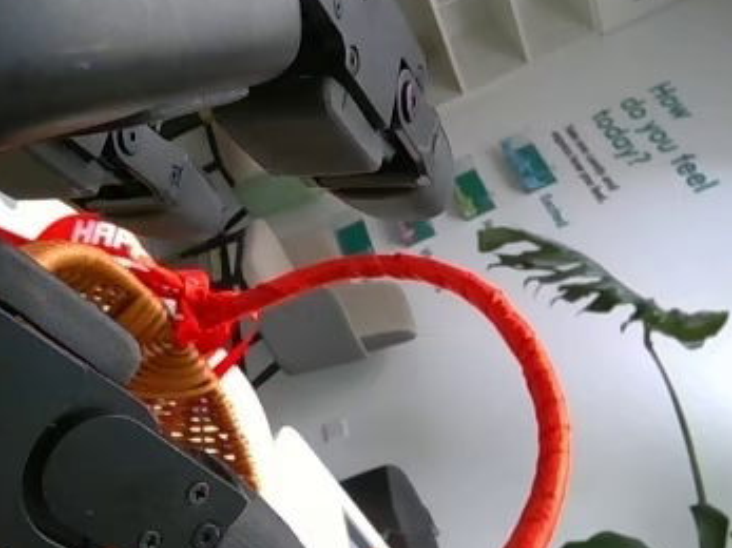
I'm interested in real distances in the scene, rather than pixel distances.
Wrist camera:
<question>how far pixel <441, 310> from pixel <697, 291></question>
<answer>3.1ft</answer>
<question>Depth of pixel <93, 388> from the viewer?</question>
<answer>The camera is 0.3ft from pixel <93, 388>.</answer>
<question>Which one is closer to the lens, pixel <452, 487> or pixel <62, 11>, in this image?</question>
<answer>That would be pixel <62, 11>.</answer>
